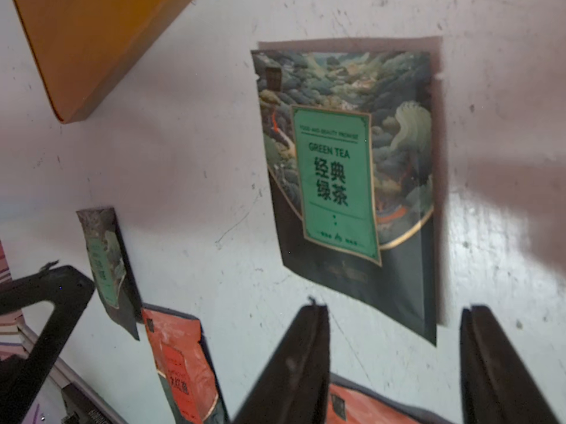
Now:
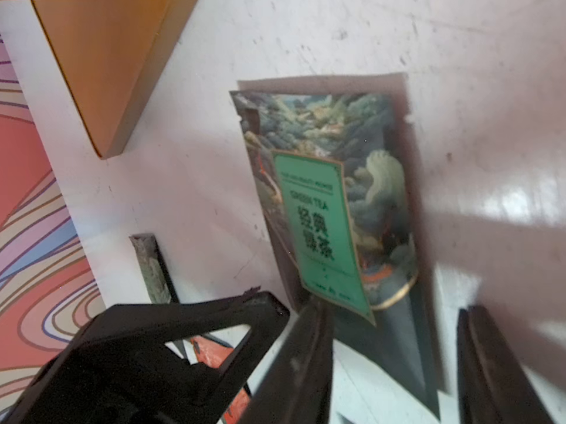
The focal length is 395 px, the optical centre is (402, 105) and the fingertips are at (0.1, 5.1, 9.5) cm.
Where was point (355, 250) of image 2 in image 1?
[372, 193]
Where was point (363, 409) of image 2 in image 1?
[349, 356]
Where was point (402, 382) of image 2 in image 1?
[397, 318]
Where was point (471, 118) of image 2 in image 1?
[496, 75]
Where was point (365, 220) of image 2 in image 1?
[387, 165]
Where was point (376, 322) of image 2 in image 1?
[382, 262]
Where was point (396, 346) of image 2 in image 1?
[397, 283]
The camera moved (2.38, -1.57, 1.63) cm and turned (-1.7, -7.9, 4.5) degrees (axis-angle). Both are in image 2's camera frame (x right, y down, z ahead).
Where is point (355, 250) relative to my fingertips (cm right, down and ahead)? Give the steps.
Match in image 1: (372, 193)
Lens distortion: small
Corrected for the turn = (372, 193) rotated by (1.7, 7.9, -4.5) degrees = (433, 181)
Disparity in x = 433 - 355 = 78 px
Pixels from centre = 433 - 402 = 31 px
Depth = (focal length * move right - pixels from centre * move ahead) / disparity = (395 * 2.38 - 31 * 1.63) / 78 = (940.1 - 50.53) / 78 = 889.57 / 78 = 11.4 cm
Right of the camera ~ -1.4 cm
Down from the camera ~ 3.9 cm
Offset = (right, down, depth) - fingertips = (-1.4, 3.9, 11.4) - (0.1, 5.1, 9.5) = (-1.5, -1.2, 1.9) cm
Between the fingers? no
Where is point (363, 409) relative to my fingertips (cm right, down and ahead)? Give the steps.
Match in image 1: (349, 356)
Lens distortion: small
Corrected for the turn = (349, 356) rotated by (1.7, 7.9, -4.5) degrees = (423, 340)
Disparity in y = 340 - 409 = -69 px
Pixels from centre = 340 - 105 = 235 px
Depth = (focal length * move down - pixels from centre * move ahead) / disparity = (395 * (-1.57) - 235 * 1.63) / (-69) = (-620.15 - 383.05) / (-69) = -1003.2 / (-69) = 14.5 cm
Right of the camera ~ -1.4 cm
Down from the camera ~ 10.4 cm
Offset = (right, down, depth) - fingertips = (-1.4, 10.4, 14.5) - (0.1, 5.1, 9.5) = (-1.5, 5.3, 5.0) cm
Between the fingers? no
